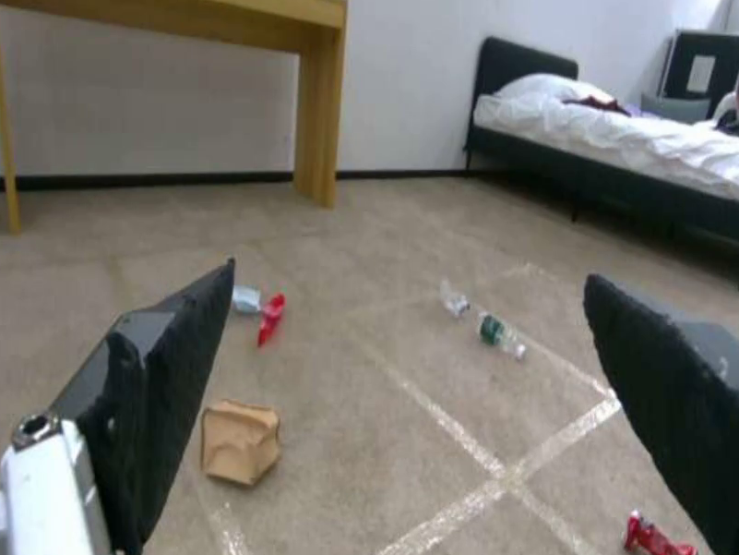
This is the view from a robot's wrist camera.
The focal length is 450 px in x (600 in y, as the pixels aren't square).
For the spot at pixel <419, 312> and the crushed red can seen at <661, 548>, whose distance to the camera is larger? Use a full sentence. Comparing how far the spot at pixel <419, 312> and the crushed red can seen at <661, 548> are from the camera, the farther is the spot at pixel <419, 312>.
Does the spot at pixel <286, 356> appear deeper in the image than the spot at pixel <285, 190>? no
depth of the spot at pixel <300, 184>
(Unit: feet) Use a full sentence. Along the camera's viewing axis, the spot at pixel <300, 184> is 8.5 ft out.
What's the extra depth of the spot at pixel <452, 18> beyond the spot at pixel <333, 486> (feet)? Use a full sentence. The depth of the spot at pixel <452, 18> minus the depth of the spot at pixel <333, 486> comes out to 7.6 ft.
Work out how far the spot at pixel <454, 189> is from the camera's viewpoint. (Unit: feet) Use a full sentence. In camera coordinates, the spot at pixel <454, 189> has a depth of 10.7 ft.
